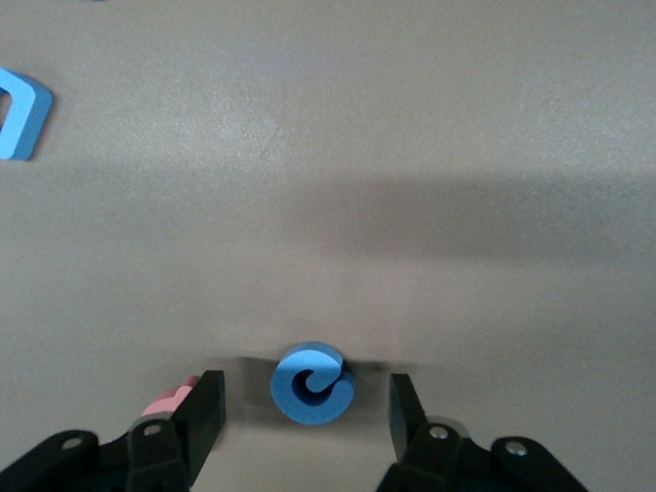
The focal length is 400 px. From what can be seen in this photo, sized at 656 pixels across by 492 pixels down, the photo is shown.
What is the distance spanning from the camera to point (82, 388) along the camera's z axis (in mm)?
175

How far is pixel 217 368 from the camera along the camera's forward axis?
0.549 feet

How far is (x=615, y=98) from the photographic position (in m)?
0.13

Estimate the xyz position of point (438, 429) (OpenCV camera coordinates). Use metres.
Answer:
(0.030, 0.051, 0.112)

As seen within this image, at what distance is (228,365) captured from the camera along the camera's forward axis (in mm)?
167

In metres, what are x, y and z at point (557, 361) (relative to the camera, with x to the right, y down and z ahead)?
(0.088, 0.043, 0.153)

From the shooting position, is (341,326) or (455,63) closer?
(455,63)

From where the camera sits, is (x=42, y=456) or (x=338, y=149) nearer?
(x=42, y=456)

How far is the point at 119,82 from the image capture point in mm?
149

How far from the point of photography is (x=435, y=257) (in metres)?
0.15

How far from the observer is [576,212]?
0.14 meters

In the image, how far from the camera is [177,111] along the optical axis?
0.15 metres

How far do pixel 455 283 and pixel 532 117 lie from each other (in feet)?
0.21

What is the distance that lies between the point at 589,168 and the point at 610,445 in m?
0.11

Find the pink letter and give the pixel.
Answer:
(170, 402)

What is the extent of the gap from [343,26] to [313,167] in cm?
5.0

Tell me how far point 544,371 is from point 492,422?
3.0cm

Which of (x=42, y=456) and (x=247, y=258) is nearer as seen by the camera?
(x=42, y=456)
